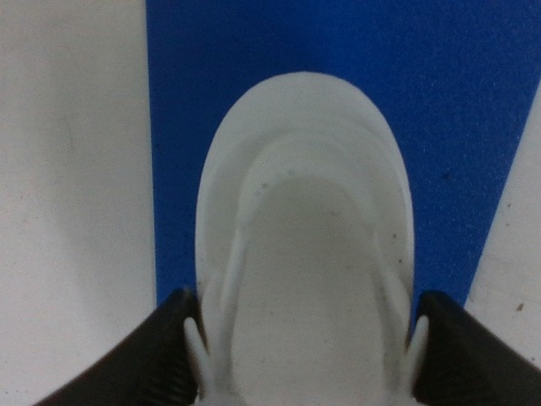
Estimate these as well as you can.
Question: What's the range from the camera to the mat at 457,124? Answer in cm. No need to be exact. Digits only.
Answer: 13

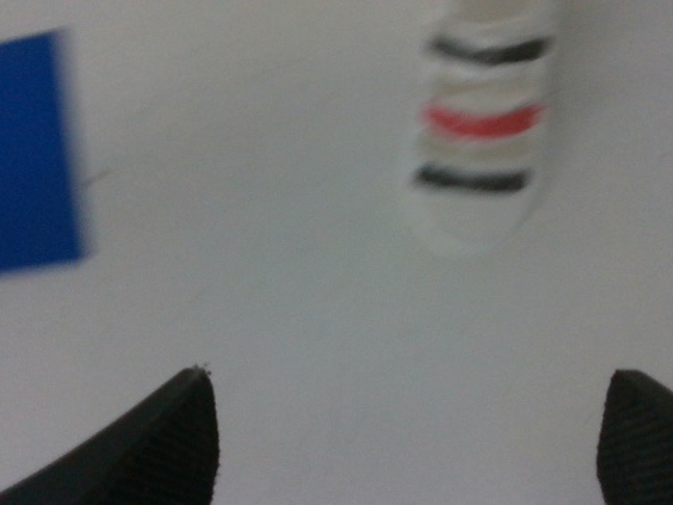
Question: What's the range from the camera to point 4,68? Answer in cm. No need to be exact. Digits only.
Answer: 30

